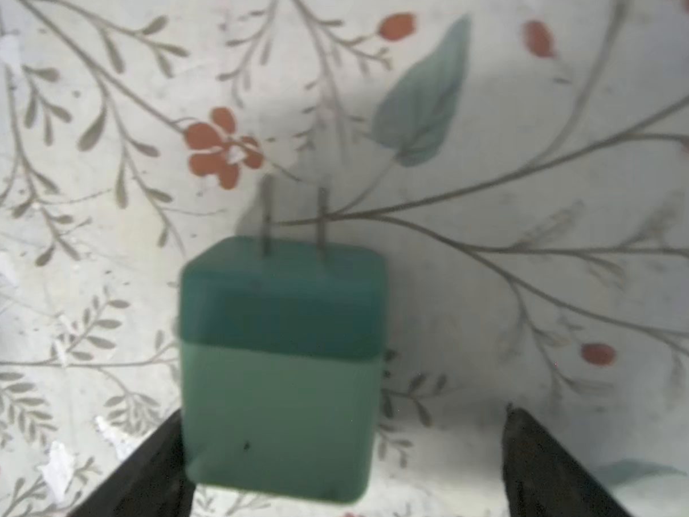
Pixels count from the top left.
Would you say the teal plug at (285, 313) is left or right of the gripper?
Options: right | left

left

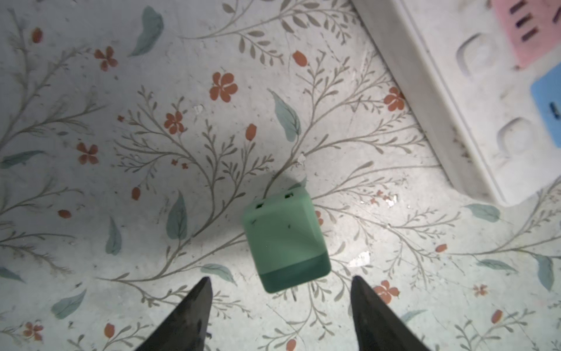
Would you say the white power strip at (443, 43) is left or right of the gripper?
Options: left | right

right

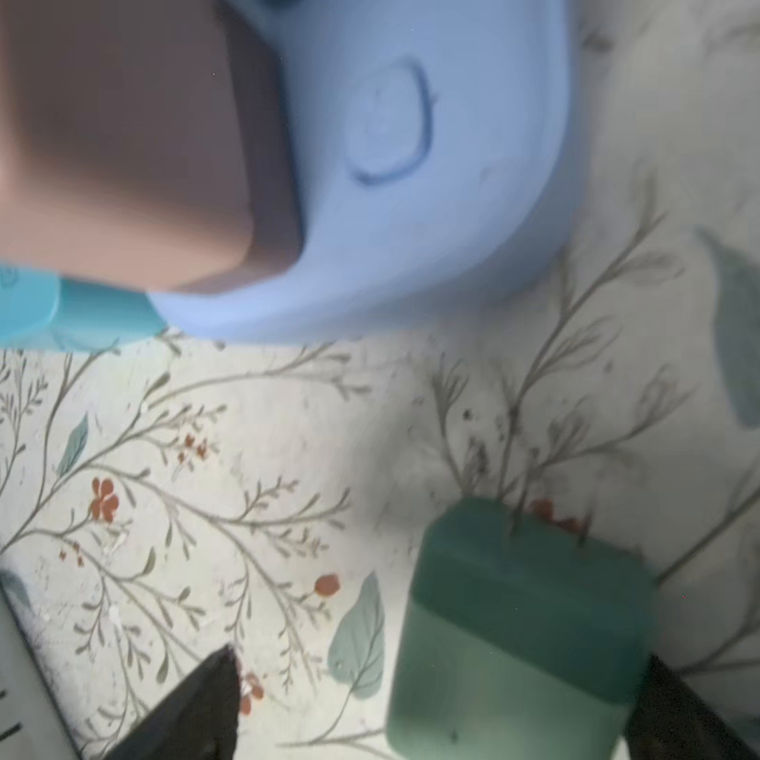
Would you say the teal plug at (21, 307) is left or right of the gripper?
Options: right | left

left

